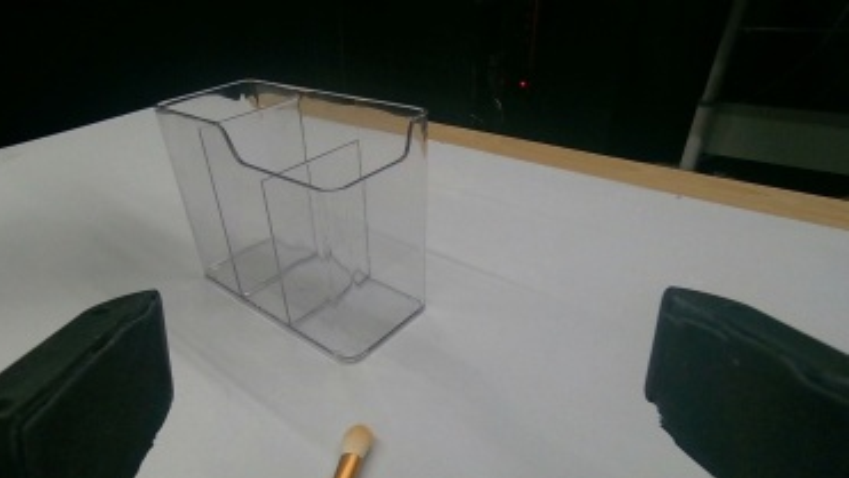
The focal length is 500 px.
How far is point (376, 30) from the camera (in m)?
1.604
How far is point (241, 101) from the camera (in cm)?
27.5
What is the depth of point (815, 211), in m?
0.354
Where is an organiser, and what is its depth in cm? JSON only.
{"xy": [303, 216], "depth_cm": 19.4}
